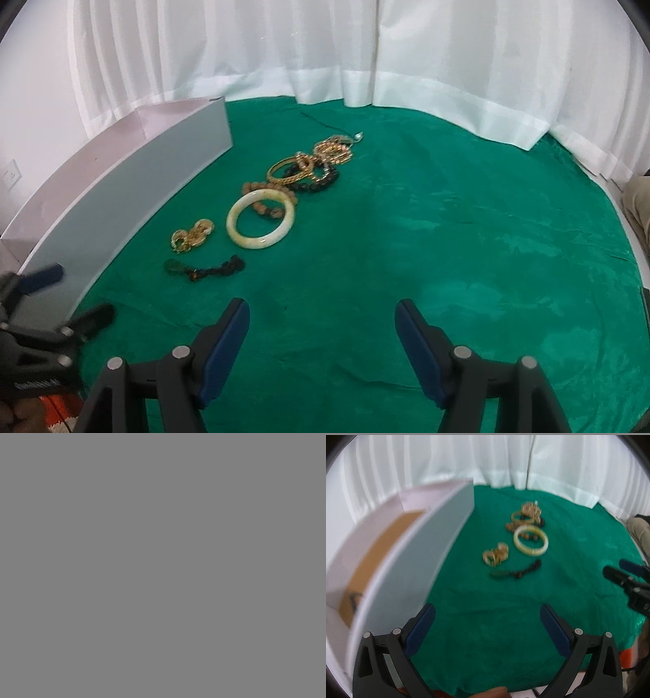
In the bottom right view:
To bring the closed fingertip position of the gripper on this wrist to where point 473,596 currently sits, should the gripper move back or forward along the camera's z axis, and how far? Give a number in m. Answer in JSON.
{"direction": "forward", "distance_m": 0.047}

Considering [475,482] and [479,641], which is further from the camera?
[475,482]

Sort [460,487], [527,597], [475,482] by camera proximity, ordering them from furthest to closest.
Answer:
[475,482] → [460,487] → [527,597]

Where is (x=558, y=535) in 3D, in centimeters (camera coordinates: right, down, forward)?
(18.1, -8.4, 27.3)

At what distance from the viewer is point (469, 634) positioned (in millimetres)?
143

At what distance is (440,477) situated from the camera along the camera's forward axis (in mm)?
475

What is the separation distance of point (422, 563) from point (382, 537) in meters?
0.282

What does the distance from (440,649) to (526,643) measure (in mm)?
110

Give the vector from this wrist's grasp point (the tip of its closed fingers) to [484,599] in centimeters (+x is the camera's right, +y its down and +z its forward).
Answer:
(-0.4, 0.9, 4.4)

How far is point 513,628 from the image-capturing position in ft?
0.485

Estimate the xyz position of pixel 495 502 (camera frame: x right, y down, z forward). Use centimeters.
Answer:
(2.6, -23.0, 38.7)

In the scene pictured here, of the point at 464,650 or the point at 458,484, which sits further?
the point at 458,484

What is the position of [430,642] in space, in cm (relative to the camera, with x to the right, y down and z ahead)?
(-7.6, 9.8, 13.3)

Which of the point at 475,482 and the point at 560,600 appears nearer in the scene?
the point at 560,600

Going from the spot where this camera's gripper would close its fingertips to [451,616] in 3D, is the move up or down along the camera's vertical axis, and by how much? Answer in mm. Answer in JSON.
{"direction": "down", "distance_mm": 30}

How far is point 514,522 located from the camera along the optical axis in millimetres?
286

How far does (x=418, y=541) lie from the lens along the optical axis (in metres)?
0.143

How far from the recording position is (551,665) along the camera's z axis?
4.39 inches

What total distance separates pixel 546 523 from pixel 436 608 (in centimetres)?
33.3

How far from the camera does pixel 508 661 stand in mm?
120

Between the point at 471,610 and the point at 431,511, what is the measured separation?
0.507 feet

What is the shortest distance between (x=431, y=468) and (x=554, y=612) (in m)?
0.732

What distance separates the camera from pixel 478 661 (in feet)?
0.397

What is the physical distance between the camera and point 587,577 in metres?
0.196

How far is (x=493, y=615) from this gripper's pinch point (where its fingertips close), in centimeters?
4.1

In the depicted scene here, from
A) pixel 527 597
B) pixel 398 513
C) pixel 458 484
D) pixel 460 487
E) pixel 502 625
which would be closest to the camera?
pixel 502 625

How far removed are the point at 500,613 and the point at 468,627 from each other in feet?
0.154
